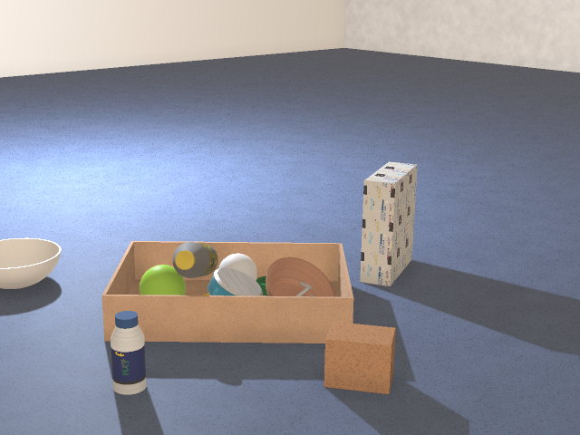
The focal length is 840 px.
Question: Which lies at the greater depth: the bowl near (13, 257) or the bottle near (195, 259)?
Answer: bowl

Question: Which of the two, the spot at pixel (225, 290) or the spot at pixel (410, 208), is further from the camera?
Answer: spot at pixel (410, 208)

Question: Between the bottle near (195, 259) and the bowl near (13, 257), how far is it (feet)? Leave out the unit.
Answer: 1.5

Question: Estimate depth: the box near (388, 223). Measure in feet. Leave out the unit.
Answer: 4.9

Question: Estimate how far from the lens the spot at pixel (336, 294) is. Measure in feet. Leave out the unit.
Answer: 4.8

Question: If you measured from the camera, would the spot at pixel (442, 198) or the spot at pixel (349, 359) be closer?
Answer: spot at pixel (349, 359)

Question: How far from the camera would you say the spot at pixel (143, 248) is (feet)? Leave out the unit.
Answer: 5.0

Question: Is the spot at pixel (545, 278) less than 10 ft from the camera?
Answer: Yes.

